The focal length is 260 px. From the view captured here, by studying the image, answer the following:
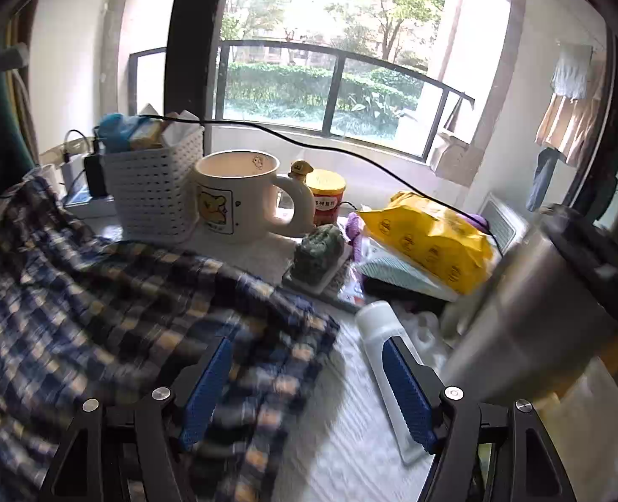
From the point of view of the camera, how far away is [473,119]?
139.8 centimetres

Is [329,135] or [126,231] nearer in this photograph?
[126,231]

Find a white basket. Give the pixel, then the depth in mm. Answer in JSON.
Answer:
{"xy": [154, 196], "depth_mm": 230}

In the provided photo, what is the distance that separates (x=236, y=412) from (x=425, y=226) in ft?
0.721

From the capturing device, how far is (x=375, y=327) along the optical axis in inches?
7.17

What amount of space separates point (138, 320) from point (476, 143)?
200.2 centimetres

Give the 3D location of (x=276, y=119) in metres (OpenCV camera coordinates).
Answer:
(-0.227, -0.941, 1.684)

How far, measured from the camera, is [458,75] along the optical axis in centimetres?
129.0

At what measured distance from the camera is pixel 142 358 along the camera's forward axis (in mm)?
139

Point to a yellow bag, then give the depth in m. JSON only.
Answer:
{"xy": [433, 238], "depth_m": 0.225}

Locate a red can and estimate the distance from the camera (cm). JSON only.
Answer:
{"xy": [325, 192], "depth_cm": 27.7}

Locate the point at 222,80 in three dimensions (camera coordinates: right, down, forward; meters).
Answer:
(-0.589, -1.196, 1.446)

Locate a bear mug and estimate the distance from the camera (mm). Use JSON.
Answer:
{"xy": [236, 196], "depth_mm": 248}

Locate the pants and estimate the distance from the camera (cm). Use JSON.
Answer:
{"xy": [111, 306], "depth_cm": 17.1}

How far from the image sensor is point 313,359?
165 millimetres

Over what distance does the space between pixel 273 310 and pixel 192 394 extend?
11.4 cm

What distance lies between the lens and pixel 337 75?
1423 millimetres

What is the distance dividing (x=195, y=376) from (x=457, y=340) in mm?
185

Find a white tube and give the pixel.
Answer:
(381, 378)

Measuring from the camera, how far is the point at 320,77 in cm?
145.2

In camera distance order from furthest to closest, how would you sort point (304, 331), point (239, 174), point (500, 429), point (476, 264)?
1. point (239, 174)
2. point (476, 264)
3. point (304, 331)
4. point (500, 429)

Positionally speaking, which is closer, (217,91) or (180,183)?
(180,183)

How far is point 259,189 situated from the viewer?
255 mm
